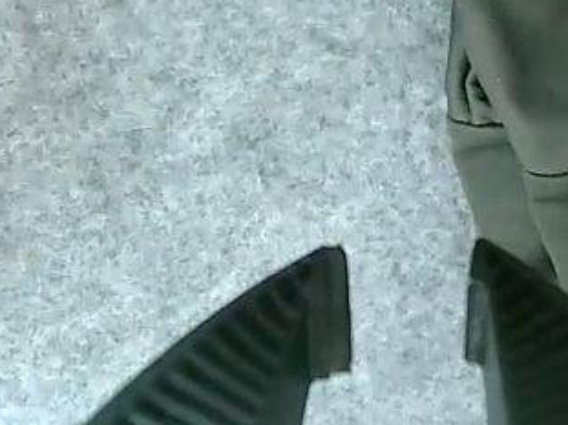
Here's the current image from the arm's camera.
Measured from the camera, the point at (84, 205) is 22.5 centimetres away.
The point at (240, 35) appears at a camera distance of 20.0 centimetres.
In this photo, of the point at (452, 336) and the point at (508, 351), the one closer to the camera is the point at (508, 351).
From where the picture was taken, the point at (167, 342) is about 24.3 centimetres away.
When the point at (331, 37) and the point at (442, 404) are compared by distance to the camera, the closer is the point at (331, 37).
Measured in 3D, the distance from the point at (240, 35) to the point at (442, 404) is 12.2 centimetres.
